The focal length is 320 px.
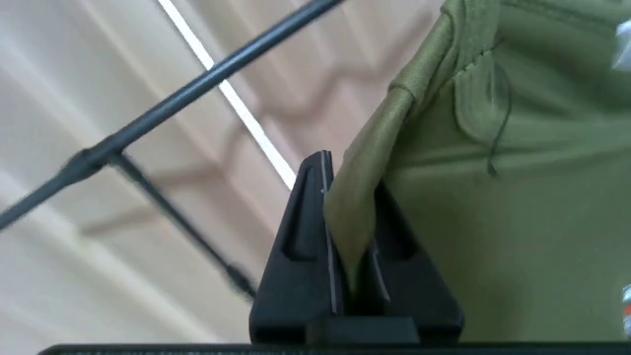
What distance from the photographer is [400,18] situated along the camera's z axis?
0.665 metres

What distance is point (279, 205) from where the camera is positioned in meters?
0.758
